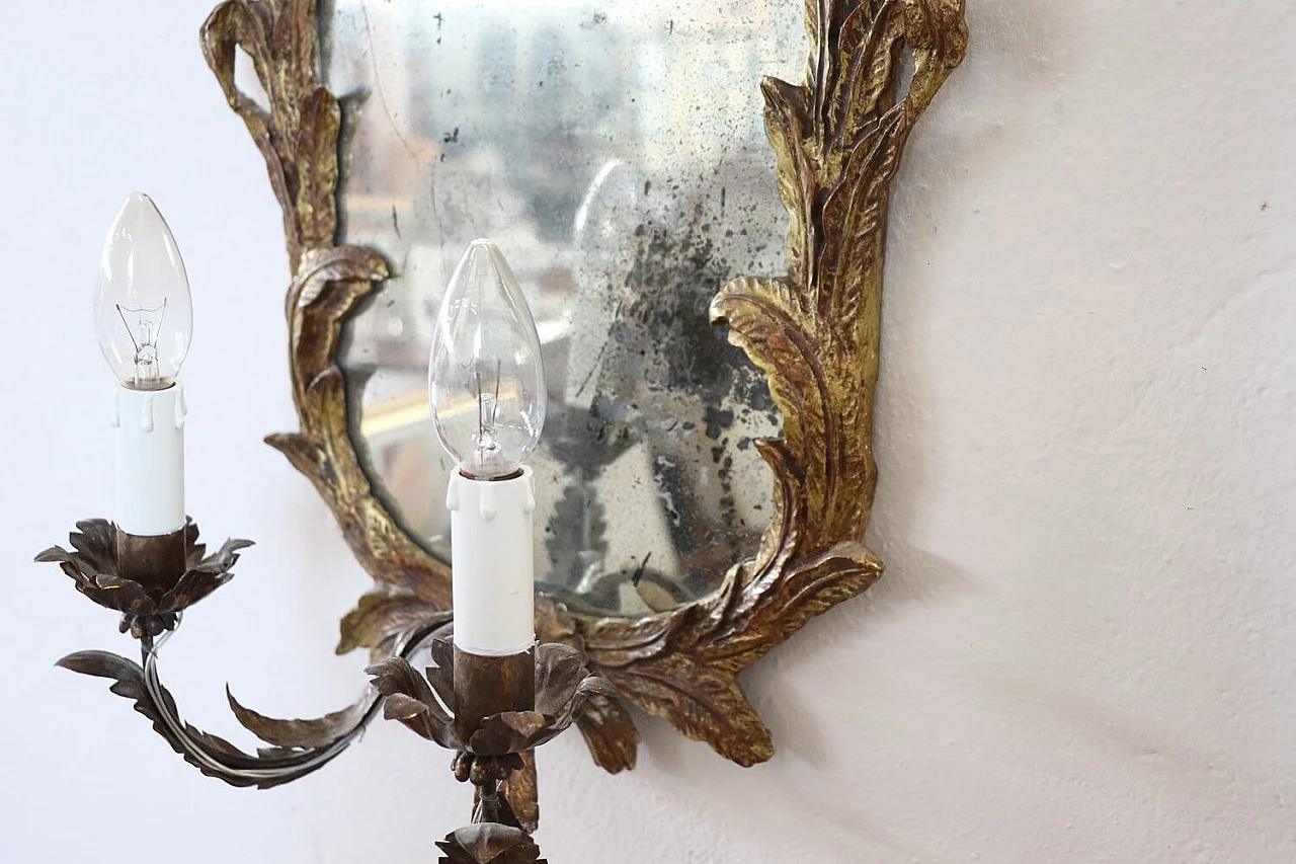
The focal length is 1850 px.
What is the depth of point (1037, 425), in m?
0.664
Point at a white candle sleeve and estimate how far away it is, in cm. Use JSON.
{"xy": [493, 563], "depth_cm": 54.9}
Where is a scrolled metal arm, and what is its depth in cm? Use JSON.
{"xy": [225, 756], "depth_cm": 69.2}
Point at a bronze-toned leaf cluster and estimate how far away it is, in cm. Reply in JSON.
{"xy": [495, 728], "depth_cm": 53.7}
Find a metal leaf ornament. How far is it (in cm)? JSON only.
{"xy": [130, 592], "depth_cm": 66.3}
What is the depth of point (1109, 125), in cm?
63.6
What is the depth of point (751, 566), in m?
0.709
